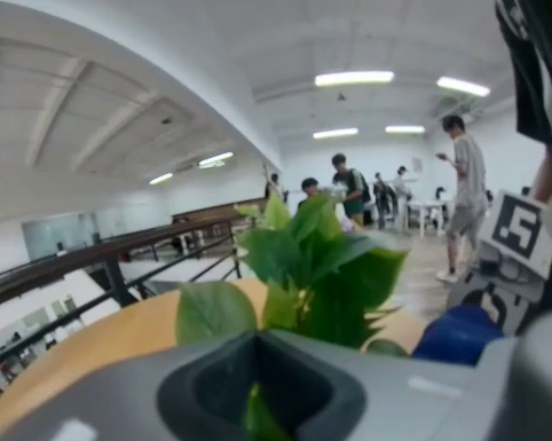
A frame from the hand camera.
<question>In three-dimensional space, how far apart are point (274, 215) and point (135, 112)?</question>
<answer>That's roughly 3.76 m.</answer>
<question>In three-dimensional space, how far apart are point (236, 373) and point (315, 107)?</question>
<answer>That's roughly 4.51 m.</answer>
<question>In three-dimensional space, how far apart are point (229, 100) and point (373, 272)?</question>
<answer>That's roughly 2.58 m.</answer>
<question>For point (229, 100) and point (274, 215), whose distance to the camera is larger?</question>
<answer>I'd go with point (229, 100).</answer>
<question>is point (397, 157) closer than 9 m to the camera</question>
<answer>Yep.</answer>
